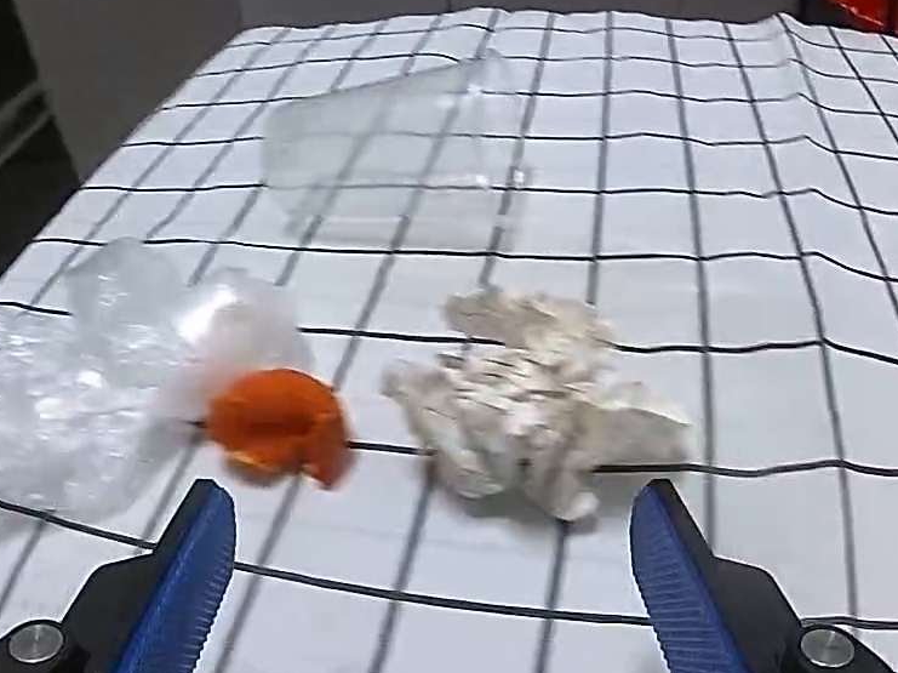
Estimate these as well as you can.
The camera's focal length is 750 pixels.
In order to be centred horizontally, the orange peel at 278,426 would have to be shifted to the right.
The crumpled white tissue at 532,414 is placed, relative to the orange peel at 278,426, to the right in this shot.
